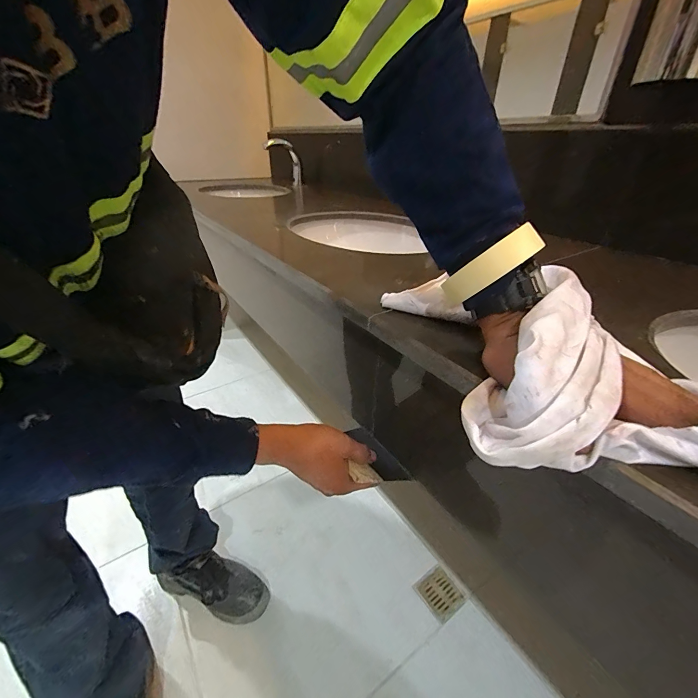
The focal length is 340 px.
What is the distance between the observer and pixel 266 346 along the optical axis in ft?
5.28

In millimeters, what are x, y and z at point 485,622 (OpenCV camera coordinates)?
(327, 655, 815)

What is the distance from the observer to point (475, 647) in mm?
771

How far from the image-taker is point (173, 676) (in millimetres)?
732

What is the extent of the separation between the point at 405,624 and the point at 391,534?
0.22 meters

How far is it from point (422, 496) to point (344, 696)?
1.653 ft

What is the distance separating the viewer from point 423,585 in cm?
88.6

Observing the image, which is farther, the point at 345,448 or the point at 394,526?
the point at 394,526

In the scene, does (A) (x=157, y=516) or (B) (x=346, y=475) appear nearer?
(B) (x=346, y=475)

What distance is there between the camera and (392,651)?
2.521 ft

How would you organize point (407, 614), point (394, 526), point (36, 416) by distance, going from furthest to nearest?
point (394, 526)
point (407, 614)
point (36, 416)

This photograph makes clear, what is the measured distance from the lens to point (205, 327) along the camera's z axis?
34.5 cm

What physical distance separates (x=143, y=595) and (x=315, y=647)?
0.47 m

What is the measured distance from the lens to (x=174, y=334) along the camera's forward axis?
12.49 inches

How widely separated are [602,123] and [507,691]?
3.771ft

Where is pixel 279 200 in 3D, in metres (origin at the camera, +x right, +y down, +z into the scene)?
(-0.313, -0.676, 1.540)

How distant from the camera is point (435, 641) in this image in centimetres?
78.1

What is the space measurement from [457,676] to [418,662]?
0.272ft

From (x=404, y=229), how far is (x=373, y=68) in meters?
0.75

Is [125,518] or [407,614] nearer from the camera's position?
[407,614]

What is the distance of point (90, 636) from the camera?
572 mm

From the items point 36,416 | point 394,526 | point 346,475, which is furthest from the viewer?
point 394,526

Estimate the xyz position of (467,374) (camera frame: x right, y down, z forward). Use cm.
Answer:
(10.4, 2.2, 29.7)
